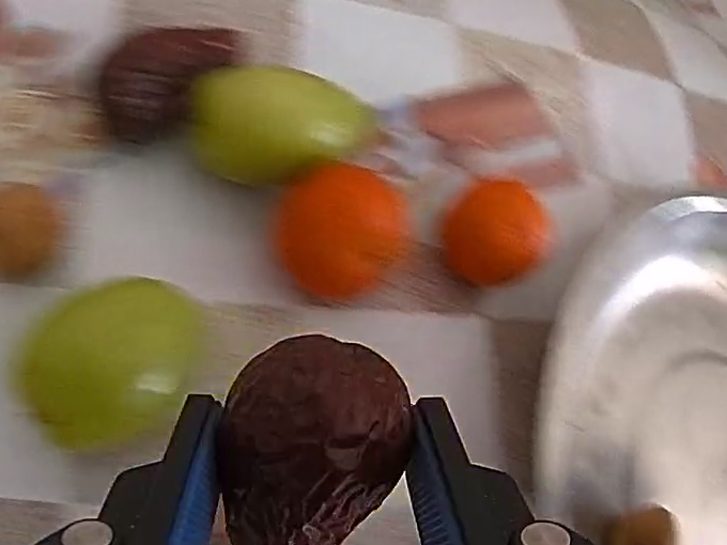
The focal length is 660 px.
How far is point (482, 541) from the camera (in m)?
0.079
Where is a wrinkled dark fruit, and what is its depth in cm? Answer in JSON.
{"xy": [316, 431], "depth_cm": 10.3}
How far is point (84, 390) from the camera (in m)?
0.143
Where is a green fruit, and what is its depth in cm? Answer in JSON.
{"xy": [103, 368], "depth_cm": 14.5}
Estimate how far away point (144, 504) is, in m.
0.086
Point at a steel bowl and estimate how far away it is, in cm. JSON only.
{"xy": [702, 310], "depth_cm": 24.9}
